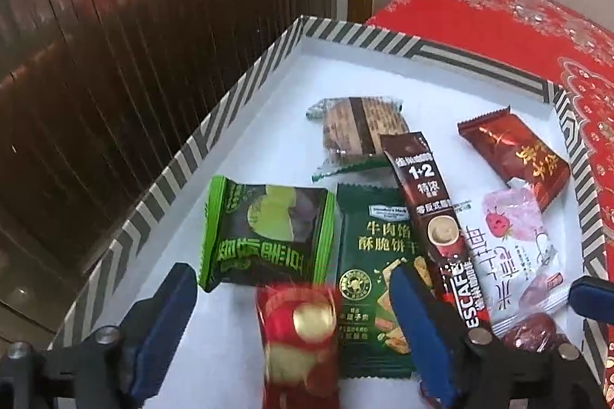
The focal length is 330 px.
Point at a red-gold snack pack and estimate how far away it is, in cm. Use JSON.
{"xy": [300, 377], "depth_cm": 10.6}
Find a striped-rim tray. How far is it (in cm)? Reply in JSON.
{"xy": [167, 181], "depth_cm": 15.3}
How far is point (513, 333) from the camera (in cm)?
10.6
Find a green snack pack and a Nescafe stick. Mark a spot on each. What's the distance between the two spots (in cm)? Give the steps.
Green snack pack: at (267, 238), depth ~ 13.4 cm
Nescafe stick: at (433, 225), depth ~ 14.1 cm
Gap across the image ~ 7.4 cm
Depth gap = 14.1 - 13.4 = 0.7 cm
Straight-line distance = sqrt(gap across the image**2 + depth gap**2) = sqrt(7.4**2 + 0.7**2) = 7.4 cm
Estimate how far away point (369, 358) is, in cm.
12.2
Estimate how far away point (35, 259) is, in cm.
30.0
